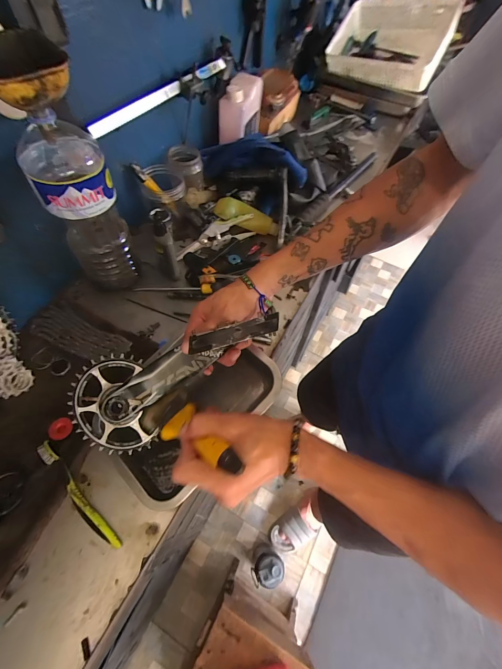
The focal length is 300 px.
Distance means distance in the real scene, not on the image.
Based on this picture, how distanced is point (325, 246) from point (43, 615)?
22.29 inches

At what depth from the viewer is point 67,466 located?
0.434 metres

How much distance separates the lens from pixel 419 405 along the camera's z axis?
299 millimetres

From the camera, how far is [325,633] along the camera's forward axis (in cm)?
103.1

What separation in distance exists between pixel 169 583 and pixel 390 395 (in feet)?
3.877

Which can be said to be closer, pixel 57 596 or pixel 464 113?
pixel 464 113

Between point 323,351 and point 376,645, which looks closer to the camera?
point 376,645

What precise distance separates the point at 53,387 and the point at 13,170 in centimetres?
32.3

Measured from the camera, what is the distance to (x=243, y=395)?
473 mm

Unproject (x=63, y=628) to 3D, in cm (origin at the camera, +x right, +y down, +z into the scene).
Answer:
(-22.3, 35.0, 35.6)

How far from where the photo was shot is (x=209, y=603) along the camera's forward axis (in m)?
1.092

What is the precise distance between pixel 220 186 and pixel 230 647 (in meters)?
1.109

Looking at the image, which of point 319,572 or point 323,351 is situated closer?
point 319,572

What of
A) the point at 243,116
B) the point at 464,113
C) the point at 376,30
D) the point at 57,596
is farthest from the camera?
the point at 376,30

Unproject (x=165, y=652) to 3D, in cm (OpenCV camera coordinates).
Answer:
(-28.4, 105.0, 98.8)

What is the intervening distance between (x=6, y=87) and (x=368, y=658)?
1.638m

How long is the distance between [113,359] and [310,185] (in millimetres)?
664

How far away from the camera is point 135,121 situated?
0.538 m

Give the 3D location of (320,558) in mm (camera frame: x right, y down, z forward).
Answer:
(263, 853, 1139)

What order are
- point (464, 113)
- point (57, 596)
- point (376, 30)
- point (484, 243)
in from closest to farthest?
point (484, 243) → point (464, 113) → point (57, 596) → point (376, 30)

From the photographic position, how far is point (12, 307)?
52.5 cm

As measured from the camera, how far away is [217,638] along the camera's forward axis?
70.2 cm

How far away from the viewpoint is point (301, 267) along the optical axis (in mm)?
387
